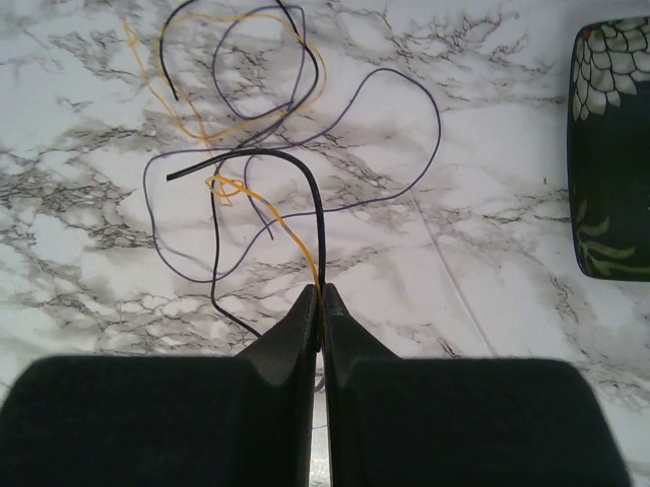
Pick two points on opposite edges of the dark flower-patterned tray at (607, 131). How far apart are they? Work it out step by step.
Real size ≈ 19.0 cm
Edge pixels: (608, 21), (608, 278)
Size in pixels = 278 - 21 = 257 px
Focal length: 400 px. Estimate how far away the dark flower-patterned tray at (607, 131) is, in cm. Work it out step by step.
Depth = focal length × real size / size in pixels = 400 × 19.0 / 257 = 29.6 cm
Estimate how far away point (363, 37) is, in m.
0.334
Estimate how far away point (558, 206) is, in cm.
32.2
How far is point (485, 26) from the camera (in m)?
0.325
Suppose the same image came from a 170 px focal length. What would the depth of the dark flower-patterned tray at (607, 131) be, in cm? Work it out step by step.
Depth = focal length × real size / size in pixels = 170 × 19.0 / 257 = 12.6 cm
